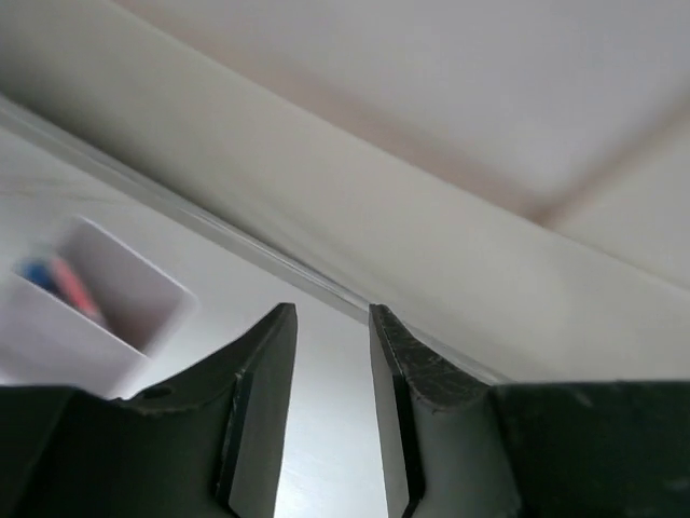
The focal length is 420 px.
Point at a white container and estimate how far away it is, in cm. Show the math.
Position in the image: (51, 345)
Endpoints: (31, 283), (135, 372)
Size in the image = sqrt((135 - 31)**2 + (372 - 283)**2) = 137 px
Real size ~ 8.6 cm
Distance = focal length * real size / size in the image = 420 * 8.6 / 137 = 26.4 cm
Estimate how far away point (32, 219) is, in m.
0.386
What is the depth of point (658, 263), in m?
0.450
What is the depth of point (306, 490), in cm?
42.8
